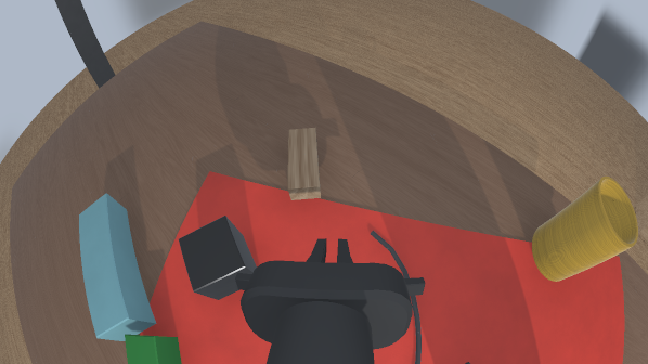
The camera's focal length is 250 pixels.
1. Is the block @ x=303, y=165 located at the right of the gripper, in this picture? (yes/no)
no
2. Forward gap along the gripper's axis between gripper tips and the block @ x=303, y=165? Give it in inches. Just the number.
3
